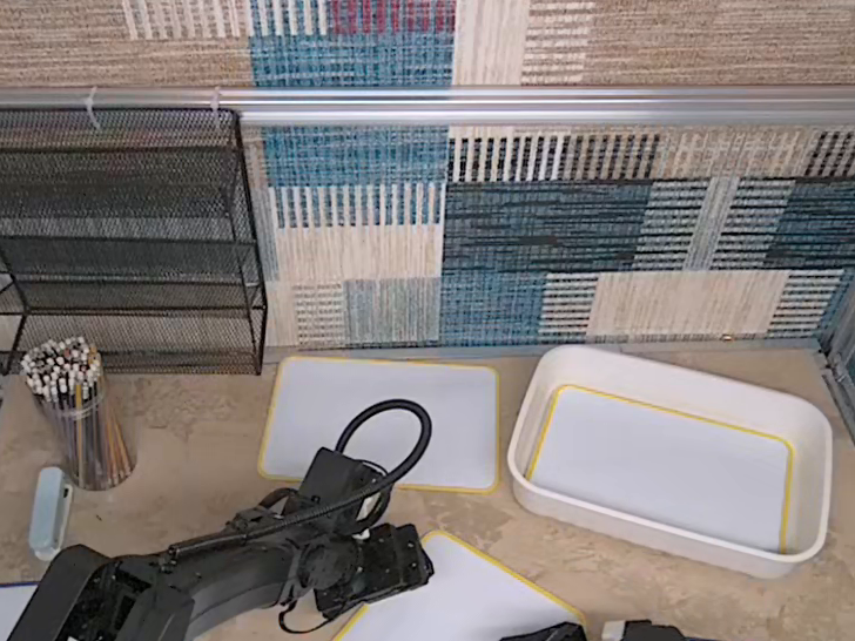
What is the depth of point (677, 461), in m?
1.108
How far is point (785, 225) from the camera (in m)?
1.129
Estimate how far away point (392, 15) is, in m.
0.908
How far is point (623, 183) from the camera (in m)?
1.085
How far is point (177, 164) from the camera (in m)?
1.039
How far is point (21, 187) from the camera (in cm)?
104.8
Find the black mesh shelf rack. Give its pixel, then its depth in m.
(126, 230), 1.115 m
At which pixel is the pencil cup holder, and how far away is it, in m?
(64, 375), 0.959 m
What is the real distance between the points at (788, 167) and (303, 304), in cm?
62.5
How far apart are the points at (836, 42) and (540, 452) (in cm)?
54.6
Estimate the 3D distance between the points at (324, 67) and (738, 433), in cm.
66.5
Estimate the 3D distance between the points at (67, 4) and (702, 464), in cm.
87.5
